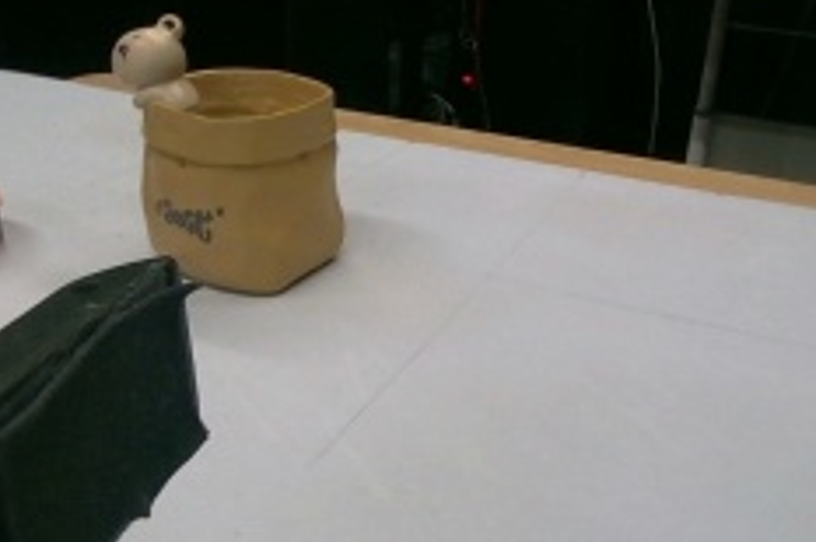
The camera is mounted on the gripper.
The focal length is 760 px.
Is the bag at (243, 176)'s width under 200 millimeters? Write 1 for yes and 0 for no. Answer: 1
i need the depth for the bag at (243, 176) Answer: Its depth is about 29.2 centimeters.
